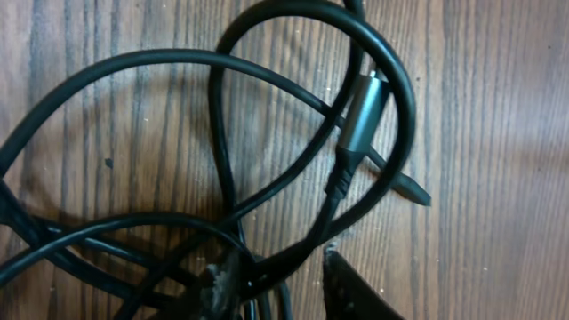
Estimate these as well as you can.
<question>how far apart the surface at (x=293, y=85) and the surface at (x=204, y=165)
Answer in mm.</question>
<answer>48 mm</answer>
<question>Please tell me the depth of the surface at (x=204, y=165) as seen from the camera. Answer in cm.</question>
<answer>11.5 cm</answer>
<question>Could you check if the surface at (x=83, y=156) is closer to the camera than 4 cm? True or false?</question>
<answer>false</answer>
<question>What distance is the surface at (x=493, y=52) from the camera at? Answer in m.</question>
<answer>0.164 m</answer>
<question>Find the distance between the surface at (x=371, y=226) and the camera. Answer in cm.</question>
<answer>14.9 cm</answer>
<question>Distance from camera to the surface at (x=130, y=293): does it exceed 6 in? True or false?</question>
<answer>false</answer>
